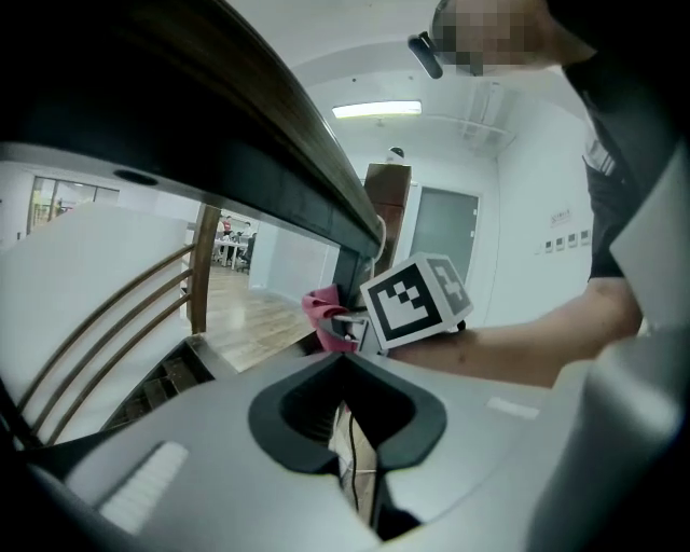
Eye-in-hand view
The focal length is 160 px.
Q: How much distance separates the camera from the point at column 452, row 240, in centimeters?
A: 184.0 cm
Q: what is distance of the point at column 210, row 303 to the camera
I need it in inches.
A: 63.5 in
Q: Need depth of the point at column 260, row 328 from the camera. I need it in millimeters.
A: 1487 mm
